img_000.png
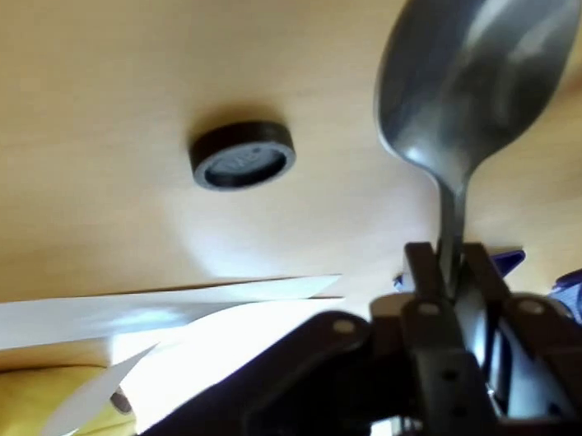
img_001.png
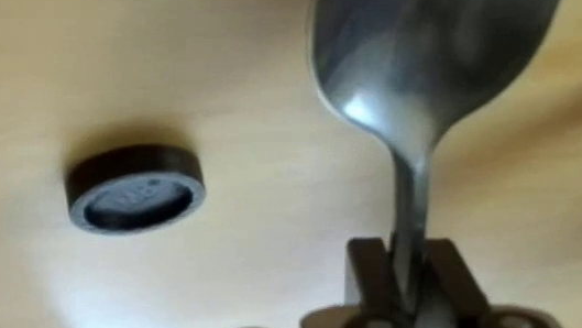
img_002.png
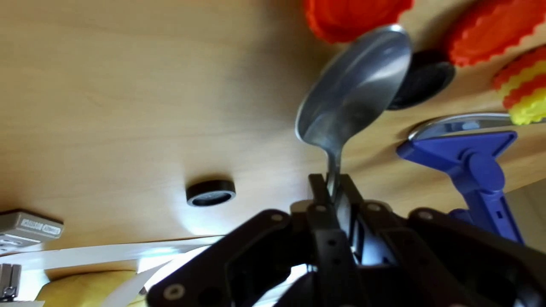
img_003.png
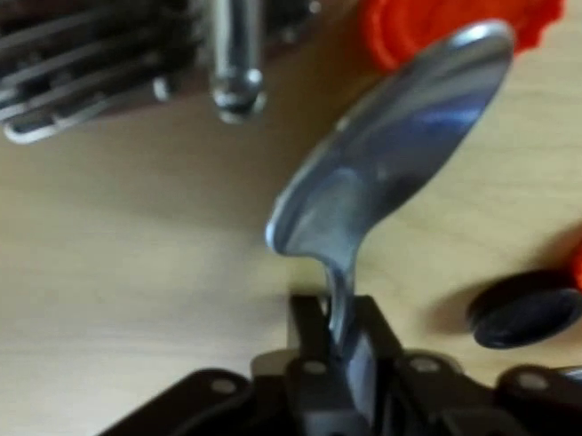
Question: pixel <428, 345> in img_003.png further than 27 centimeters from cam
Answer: no

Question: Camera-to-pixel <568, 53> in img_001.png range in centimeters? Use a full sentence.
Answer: Pixel <568, 53> in img_001.png sits 18.9 centimeters from the camera.

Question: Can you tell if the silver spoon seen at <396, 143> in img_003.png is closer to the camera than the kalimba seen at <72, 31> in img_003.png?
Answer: no

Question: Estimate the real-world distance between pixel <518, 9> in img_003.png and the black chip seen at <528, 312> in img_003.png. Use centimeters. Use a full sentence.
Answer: Taking depth into account, pixel <518, 9> in img_003.png and the black chip seen at <528, 312> in img_003.png are 9.8 centimeters apart.

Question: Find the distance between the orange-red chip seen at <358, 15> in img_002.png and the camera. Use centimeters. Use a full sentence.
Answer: The scene depth at the orange-red chip seen at <358, 15> in img_002.png is 9.0 centimeters.

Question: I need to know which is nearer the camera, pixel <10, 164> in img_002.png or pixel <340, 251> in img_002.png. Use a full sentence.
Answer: Weighing pixel <10, 164> in img_002.png against pixel <340, 251> in img_002.png for camera distance, the nearer is pixel <340, 251> in img_002.png.

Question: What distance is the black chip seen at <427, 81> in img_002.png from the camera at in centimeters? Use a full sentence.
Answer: Along the camera's viewing axis, the black chip seen at <427, 81> in img_002.png is 12.4 centimeters out.

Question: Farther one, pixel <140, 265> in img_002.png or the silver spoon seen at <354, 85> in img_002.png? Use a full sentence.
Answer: Comparing pixel <140, 265> in img_002.png with the silver spoon seen at <354, 85> in img_002.png, the object at greater depth is pixel <140, 265> in img_002.png.

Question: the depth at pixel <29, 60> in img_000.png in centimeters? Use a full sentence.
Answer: The distance between the camera and pixel <29, 60> in img_000.png comes out to 13.2 centimeters.

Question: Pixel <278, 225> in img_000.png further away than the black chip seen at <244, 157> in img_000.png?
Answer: yes

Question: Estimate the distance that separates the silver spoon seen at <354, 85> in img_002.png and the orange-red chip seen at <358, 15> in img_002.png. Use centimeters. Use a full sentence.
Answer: The orange-red chip seen at <358, 15> in img_002.png lies at a distance from the silver spoon seen at <354, 85> in img_002.png of about 2.5 centimeters.

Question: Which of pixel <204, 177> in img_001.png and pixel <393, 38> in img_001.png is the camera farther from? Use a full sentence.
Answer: Of pixel <204, 177> in img_001.png and pixel <393, 38> in img_001.png, the more distant from the viewpoint is pixel <204, 177> in img_001.png.

